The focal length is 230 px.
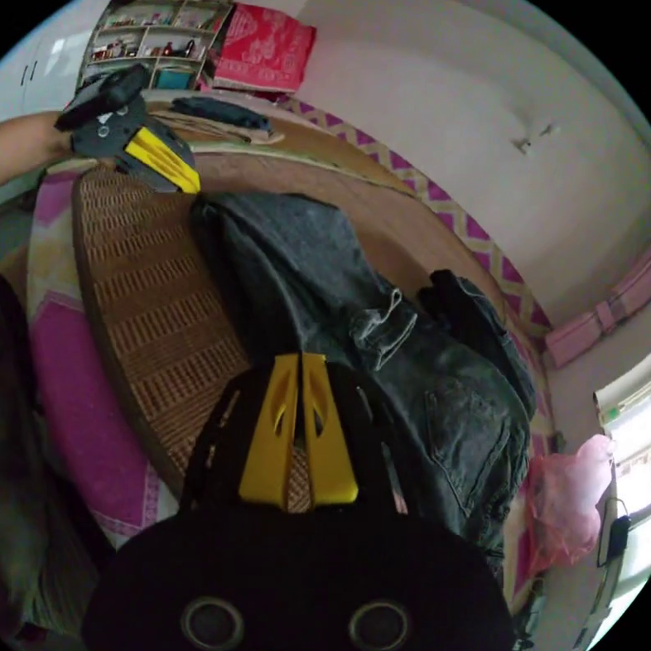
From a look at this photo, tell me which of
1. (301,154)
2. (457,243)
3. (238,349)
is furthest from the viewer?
(457,243)

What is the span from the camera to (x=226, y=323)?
261 millimetres

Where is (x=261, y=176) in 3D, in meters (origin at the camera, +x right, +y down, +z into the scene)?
(-0.153, -0.382, 0.522)

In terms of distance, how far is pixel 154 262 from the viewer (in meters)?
0.25

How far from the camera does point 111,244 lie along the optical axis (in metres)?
0.23

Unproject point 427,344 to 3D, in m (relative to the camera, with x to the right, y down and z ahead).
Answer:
(0.181, 0.031, 0.393)

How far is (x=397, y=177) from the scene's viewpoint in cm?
174.8

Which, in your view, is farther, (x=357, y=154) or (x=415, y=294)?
(x=357, y=154)

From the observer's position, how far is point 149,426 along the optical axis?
0.16m

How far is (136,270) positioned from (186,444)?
221 millimetres

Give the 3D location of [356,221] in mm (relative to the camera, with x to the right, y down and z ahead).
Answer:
(89, -291, 628)

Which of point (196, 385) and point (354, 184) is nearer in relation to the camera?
point (196, 385)

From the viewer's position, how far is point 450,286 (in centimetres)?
49.3

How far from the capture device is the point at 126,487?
12.3 cm

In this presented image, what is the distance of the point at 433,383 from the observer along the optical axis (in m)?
0.33

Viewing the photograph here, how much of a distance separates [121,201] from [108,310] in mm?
235

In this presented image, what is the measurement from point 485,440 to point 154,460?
441mm

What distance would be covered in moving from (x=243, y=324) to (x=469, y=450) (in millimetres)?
358

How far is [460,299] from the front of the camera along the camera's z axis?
47.3 cm

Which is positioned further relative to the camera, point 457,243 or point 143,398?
point 457,243

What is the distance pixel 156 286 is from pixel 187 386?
133 millimetres

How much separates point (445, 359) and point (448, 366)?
0.01 m

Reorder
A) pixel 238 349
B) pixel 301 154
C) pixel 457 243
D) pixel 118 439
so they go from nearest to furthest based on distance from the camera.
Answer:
1. pixel 118 439
2. pixel 238 349
3. pixel 301 154
4. pixel 457 243
